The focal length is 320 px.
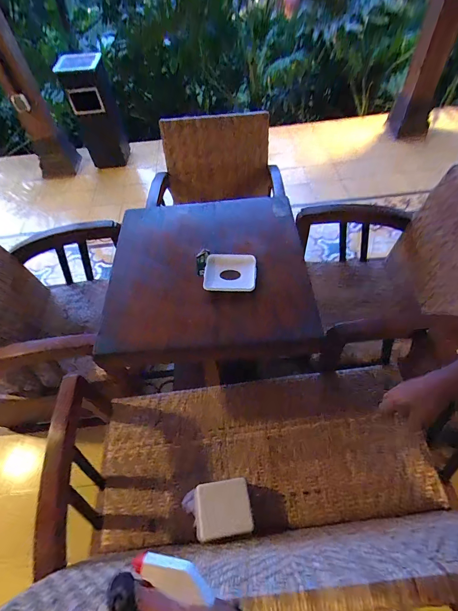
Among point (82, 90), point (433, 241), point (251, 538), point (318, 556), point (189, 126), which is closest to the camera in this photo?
point (318, 556)

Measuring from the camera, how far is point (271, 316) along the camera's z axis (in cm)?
83.2

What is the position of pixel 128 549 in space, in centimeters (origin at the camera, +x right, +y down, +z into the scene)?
(-24.6, 59.5, 78.4)

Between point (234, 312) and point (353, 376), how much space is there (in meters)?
0.420

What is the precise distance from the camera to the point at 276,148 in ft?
8.626

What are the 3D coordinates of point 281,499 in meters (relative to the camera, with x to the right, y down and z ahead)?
(0.133, 0.495, 0.819)

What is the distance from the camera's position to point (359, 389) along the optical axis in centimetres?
93.2

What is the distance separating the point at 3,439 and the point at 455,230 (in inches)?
69.93

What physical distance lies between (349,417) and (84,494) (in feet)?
2.462

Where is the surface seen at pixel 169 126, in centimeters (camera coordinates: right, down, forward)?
(-22.8, -69.3, 124.1)

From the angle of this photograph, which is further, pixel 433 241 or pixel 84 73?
pixel 84 73

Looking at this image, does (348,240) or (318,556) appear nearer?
(318,556)

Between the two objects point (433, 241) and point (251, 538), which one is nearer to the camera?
point (251, 538)

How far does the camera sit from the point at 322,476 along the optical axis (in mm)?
842

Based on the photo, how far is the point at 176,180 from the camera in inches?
59.38

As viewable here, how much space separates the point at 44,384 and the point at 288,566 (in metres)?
0.876

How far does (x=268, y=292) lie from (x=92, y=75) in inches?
73.61

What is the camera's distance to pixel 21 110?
1.917 metres

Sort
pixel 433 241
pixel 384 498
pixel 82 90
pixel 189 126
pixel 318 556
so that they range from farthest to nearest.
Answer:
pixel 82 90
pixel 189 126
pixel 433 241
pixel 384 498
pixel 318 556

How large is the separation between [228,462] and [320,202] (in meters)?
1.728

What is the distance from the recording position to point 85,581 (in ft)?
1.731

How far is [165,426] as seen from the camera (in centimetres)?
91.9

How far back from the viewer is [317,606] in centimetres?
42.6
